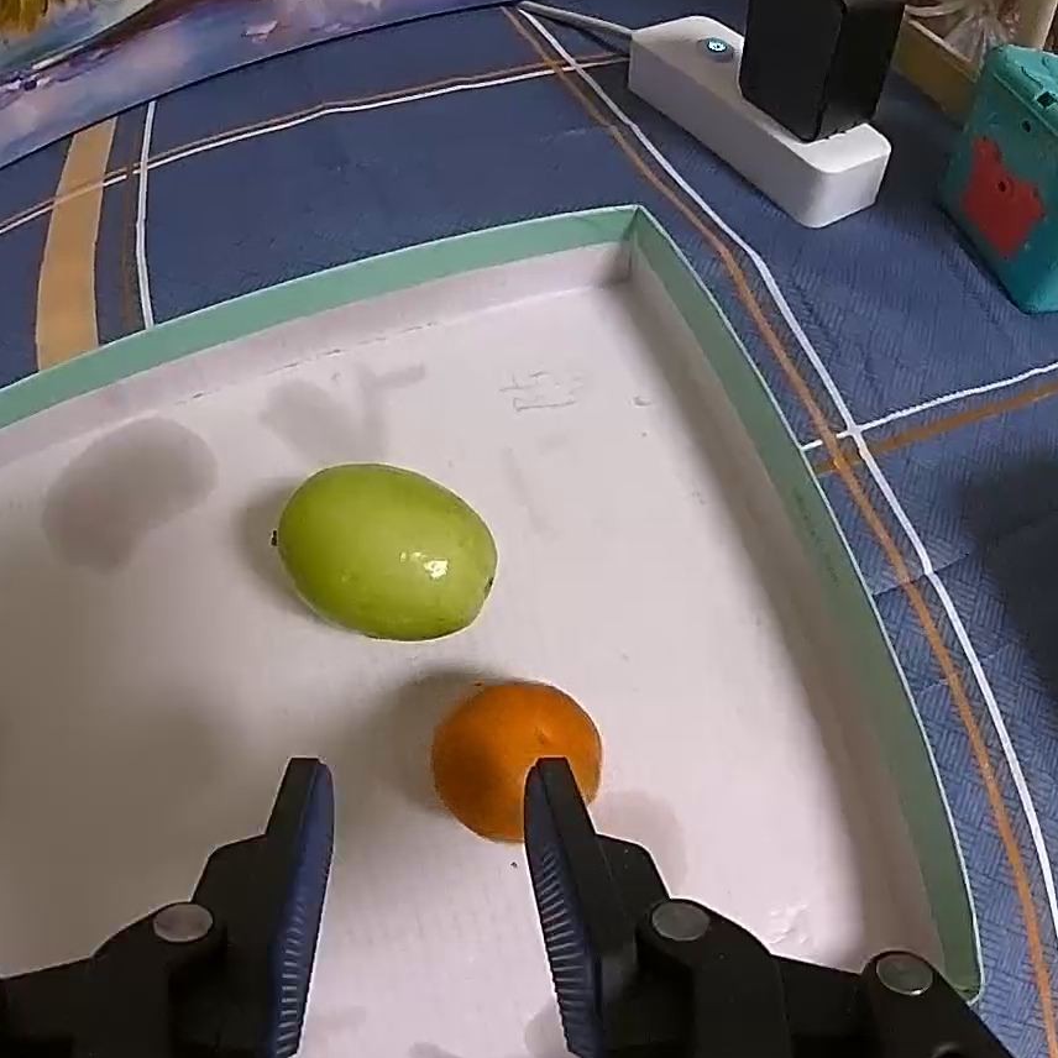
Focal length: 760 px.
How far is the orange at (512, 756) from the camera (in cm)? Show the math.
Physical size ≈ 3.4 cm
Endpoints: (441, 797), (586, 714)
Size in pixels = √((586 − 441)² + (797 − 714)²) = 167 px
Distance = focal length × physical size / size in pixels = 760 × 3.4 / 167 = 15.5 cm
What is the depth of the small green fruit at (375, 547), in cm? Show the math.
Physical size ≈ 4.8 cm
Endpoints: (283, 511), (487, 592)
Size in pixels = √((487 − 283)² + (592 − 511)²) = 219 px
Distance = focal length × physical size / size in pixels = 760 × 4.8 / 219 = 16.7 cm
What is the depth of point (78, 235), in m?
0.262
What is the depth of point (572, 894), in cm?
8.4
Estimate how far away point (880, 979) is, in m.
0.062
